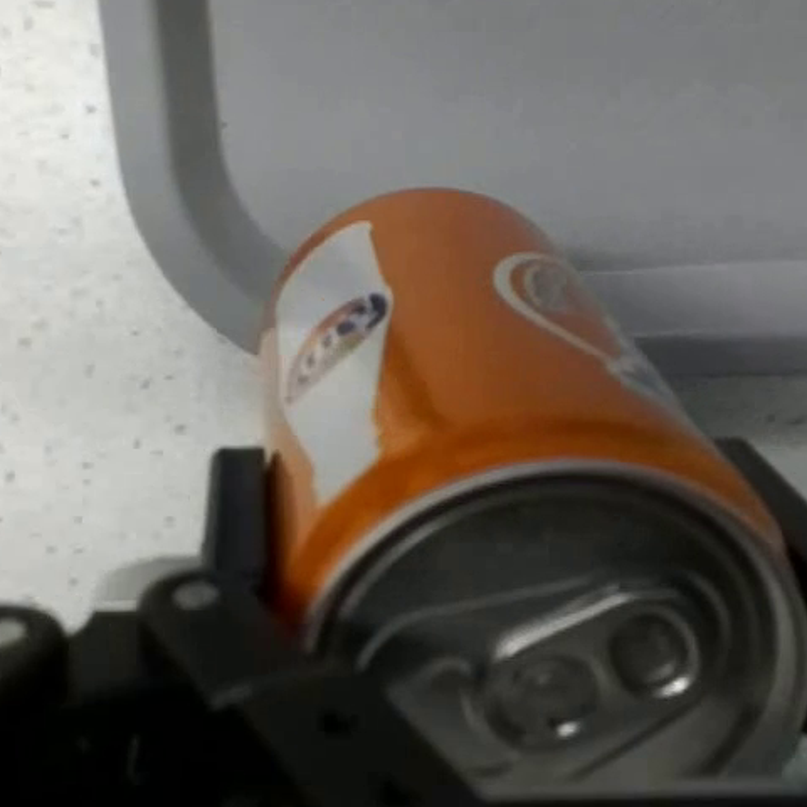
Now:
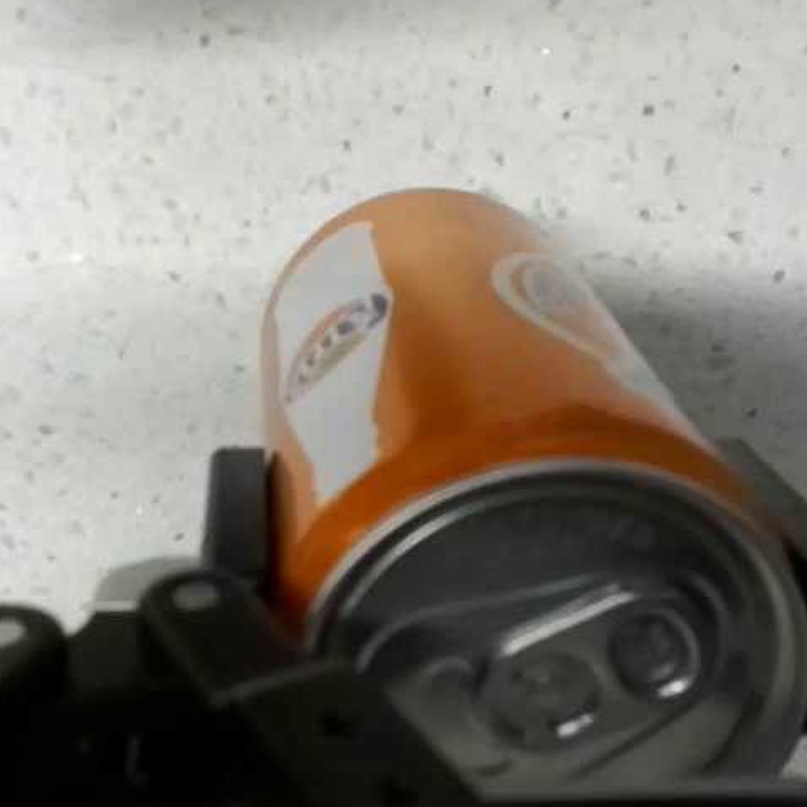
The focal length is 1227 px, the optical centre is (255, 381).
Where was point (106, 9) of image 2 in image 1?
out of view
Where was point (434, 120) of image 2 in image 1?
out of view
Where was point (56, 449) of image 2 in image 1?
out of view
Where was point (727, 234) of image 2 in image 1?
out of view
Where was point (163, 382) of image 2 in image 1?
out of view
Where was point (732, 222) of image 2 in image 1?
out of view
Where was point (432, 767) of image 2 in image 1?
on the gripper
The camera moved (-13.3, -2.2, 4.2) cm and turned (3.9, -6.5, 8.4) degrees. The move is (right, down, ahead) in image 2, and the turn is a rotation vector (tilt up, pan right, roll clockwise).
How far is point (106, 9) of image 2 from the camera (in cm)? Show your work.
Same point in image 1: out of view, so can't triangulate
Depth ≈ 22.7 cm
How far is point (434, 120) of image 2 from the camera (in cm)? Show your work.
Same point in image 1: out of view, so can't triangulate
Depth ≈ 22.8 cm
